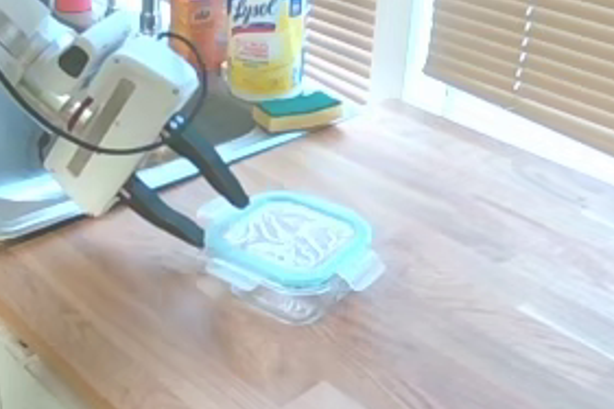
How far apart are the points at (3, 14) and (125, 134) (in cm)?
15.6
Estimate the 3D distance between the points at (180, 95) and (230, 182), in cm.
9.3
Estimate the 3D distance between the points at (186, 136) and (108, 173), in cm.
10.0
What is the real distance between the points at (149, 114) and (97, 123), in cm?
6.5
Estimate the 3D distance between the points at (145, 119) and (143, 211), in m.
0.11
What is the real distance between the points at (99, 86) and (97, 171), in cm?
9.9
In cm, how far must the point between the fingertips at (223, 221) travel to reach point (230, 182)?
5.1
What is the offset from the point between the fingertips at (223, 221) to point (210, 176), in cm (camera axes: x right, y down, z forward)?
-1.1, -4.2, -3.8
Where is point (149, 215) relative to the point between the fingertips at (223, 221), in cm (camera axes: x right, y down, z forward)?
-7.2, -0.6, 2.4
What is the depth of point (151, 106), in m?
0.75
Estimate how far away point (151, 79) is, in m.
0.73
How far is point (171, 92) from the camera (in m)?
0.73
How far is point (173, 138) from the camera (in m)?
0.77
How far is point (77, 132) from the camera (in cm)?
80.3
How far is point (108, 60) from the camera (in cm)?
73.6
